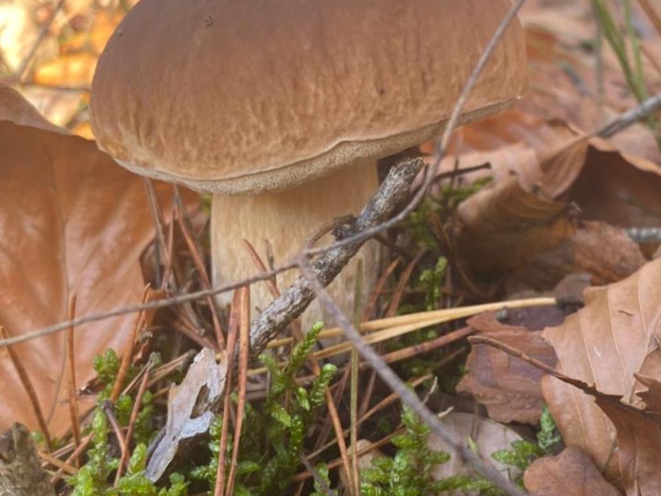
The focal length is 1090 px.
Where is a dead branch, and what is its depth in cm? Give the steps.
Pixel: (280, 315)
Edge pixels: (146, 471), (419, 157)
Span in pixels = √((419 − 146)² + (471 − 157)²) = 416 px
Physical span ≈ 8.2 cm
Distance from the camera = focal length × physical span / span in pixels = 1090 × 8.2 / 416 = 21.5 cm
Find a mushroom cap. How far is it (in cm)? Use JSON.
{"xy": [303, 50], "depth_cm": 20.5}
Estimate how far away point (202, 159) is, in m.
0.209
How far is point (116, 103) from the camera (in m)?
0.216
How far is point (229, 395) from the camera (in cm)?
21.1
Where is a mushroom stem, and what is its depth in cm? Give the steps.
Pixel: (292, 232)
Edge pixels: (212, 252), (374, 192)
Span in pixels = √((374 − 212)² + (252 − 192)²) = 173 px
Physical span ≈ 3.9 cm
Distance from the camera = focal length × physical span / span in pixels = 1090 × 3.9 / 173 = 24.6 cm
